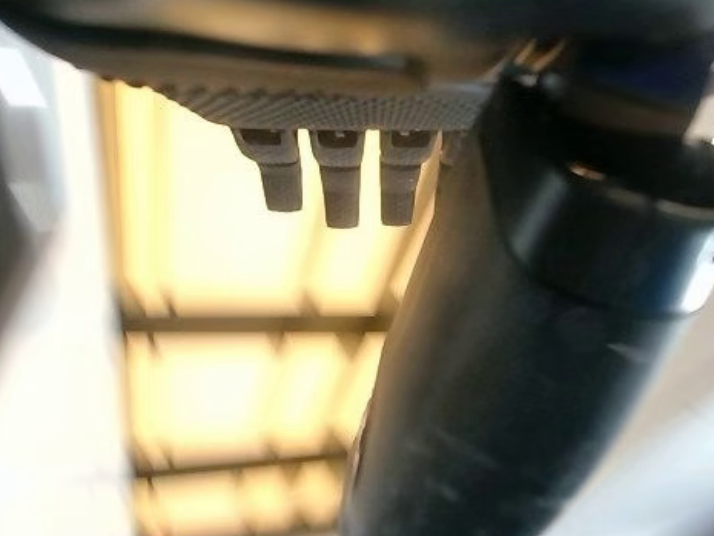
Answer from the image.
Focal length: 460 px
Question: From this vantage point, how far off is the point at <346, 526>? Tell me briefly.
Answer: Somewhere near 0.107 m.

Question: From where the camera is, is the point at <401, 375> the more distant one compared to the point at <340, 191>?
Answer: no

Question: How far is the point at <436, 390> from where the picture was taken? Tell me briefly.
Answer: 0.063 m from the camera.

